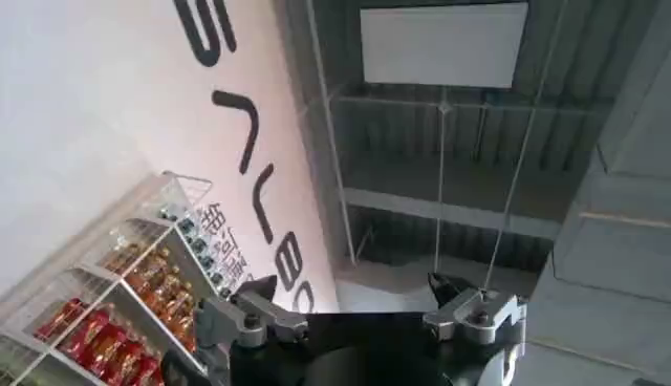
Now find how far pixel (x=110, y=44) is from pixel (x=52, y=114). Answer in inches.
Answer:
9 inches
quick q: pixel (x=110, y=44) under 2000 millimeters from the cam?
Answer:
yes
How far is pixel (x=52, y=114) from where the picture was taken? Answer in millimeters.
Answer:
756 millimeters
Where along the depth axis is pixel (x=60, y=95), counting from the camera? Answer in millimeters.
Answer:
767 millimeters
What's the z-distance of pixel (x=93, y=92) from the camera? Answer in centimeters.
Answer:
84 centimeters
